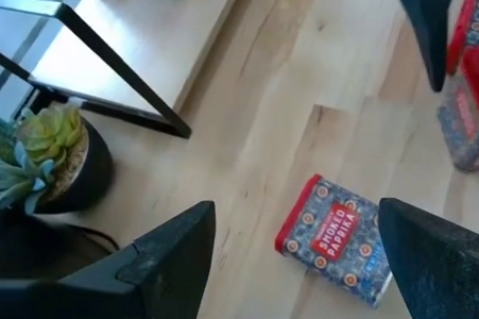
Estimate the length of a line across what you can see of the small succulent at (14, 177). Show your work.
Physical span ≈ 5.0 cm
Edge pixels: (13, 203), (17, 143)
Span in the image = √((17 − 13)² + (203 − 143)²) = 60 px
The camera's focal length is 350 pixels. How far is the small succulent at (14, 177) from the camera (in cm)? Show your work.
Depth = focal length × physical span ÷ span in the image = 350 × 5.0 ÷ 60 = 29.2 cm
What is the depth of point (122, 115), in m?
0.388
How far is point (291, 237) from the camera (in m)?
0.251
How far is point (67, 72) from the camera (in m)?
0.373
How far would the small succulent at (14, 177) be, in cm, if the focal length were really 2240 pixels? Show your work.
Depth = focal length × physical span ÷ span in the image = 2240 × 5.0 ÷ 60 = 186.7 cm
